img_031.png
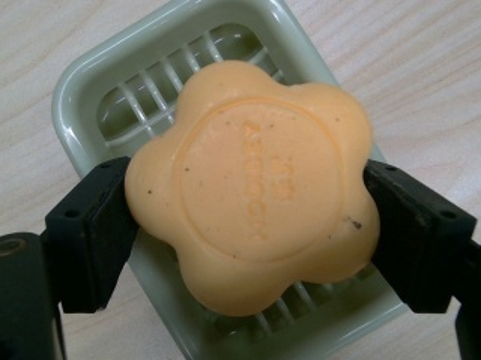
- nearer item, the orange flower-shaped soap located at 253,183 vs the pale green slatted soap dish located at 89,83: the orange flower-shaped soap
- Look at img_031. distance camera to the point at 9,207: 5.2in
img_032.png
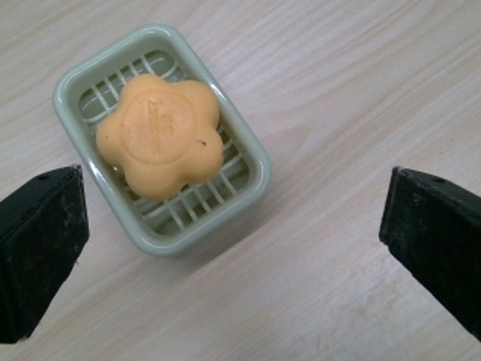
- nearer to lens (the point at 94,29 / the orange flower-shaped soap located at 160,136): the orange flower-shaped soap located at 160,136
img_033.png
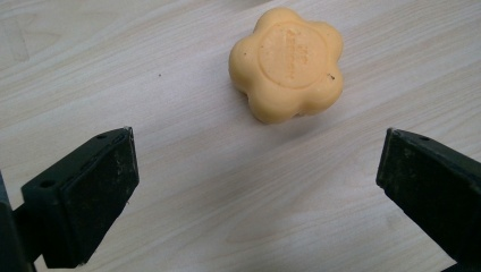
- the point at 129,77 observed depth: 6.4in
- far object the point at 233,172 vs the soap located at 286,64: the point at 233,172
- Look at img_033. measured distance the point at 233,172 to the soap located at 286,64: 2.8in
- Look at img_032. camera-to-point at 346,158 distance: 8.3in
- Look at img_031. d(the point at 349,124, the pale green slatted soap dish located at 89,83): 3.3in
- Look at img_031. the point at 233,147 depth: 2.9in
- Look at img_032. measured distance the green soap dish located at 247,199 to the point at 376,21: 6.3in
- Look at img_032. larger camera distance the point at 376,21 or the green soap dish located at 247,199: the point at 376,21
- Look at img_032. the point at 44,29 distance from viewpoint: 8.6in
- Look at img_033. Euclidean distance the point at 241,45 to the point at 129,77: 3.2in
